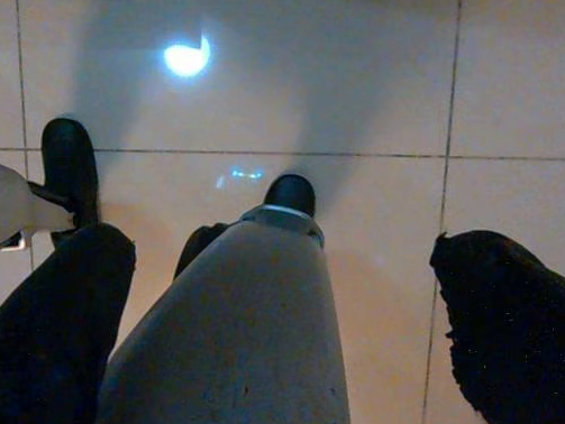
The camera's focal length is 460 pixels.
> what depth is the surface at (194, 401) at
~96 millimeters
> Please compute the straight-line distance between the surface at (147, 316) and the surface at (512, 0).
~595 millimeters
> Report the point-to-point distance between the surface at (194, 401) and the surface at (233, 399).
~8 millimeters
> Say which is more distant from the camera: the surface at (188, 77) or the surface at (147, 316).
The surface at (188, 77)
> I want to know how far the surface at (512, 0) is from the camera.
~541 millimeters
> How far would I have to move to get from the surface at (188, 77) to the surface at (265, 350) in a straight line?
~502 millimeters
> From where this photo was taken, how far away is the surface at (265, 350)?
~117 millimeters
